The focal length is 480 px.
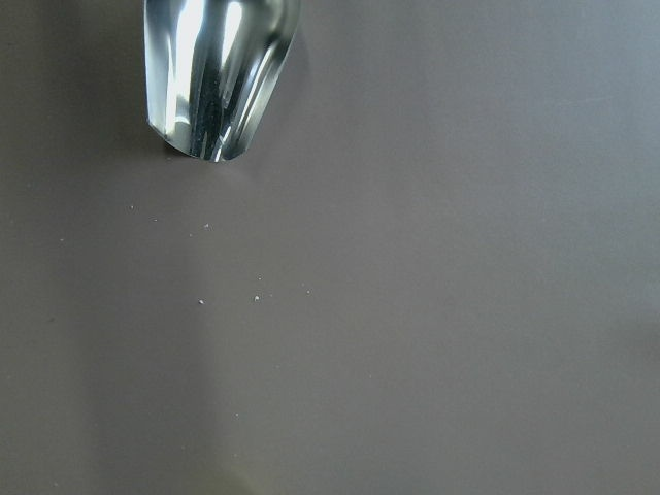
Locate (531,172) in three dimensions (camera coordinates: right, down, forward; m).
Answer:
(0.145, -0.053, 0.346)

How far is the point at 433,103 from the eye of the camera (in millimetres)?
340

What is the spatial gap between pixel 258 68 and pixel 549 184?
0.728ft

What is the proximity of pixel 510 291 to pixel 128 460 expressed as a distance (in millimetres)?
306

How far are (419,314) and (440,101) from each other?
15.4 centimetres

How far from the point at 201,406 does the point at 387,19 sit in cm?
30.7

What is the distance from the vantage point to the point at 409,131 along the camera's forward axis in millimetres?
340

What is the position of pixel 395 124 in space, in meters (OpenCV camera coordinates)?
(0.046, -0.087, 0.339)

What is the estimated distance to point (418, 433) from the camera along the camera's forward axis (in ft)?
1.165

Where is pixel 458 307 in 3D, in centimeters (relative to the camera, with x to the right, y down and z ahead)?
(9.3, 4.5, 35.0)

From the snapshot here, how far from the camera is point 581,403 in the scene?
360 millimetres

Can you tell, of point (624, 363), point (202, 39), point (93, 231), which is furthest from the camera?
point (624, 363)

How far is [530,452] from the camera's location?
1.183 feet

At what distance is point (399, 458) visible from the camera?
1.167 feet

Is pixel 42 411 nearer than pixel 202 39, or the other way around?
pixel 202 39

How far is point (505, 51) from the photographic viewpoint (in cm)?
34.0

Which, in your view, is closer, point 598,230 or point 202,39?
point 202,39

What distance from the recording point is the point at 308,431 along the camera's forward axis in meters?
0.351

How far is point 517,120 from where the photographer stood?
0.343m

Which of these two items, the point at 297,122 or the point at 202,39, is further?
the point at 297,122

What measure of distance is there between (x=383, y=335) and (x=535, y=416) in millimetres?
132

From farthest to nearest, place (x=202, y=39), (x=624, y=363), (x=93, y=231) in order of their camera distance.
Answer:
1. (x=624, y=363)
2. (x=93, y=231)
3. (x=202, y=39)

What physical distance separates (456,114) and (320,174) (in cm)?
10.6
